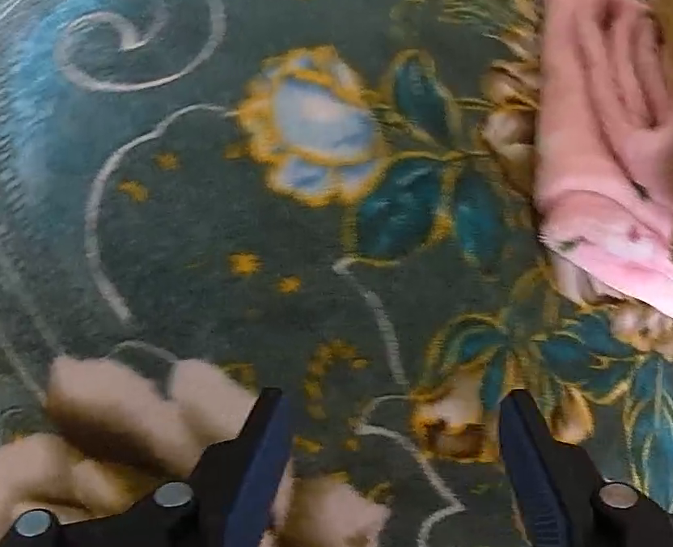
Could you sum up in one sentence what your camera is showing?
A two-jawed gripper is held over a dark green floral fabric with blue, teal, beige and gold patterns, and a soft pink cloth item lies at the upper right.
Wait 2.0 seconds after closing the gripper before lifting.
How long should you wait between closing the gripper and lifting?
2.0 seconds
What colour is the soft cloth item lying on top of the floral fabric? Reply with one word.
Pink
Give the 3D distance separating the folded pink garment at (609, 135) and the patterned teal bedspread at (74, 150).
The distance is about 0.253 meters.
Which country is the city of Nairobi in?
Nairobi is in Kenya.
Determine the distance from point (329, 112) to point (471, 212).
0.086 meters or so.
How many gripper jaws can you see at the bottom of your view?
There are two gripper jaws in view.
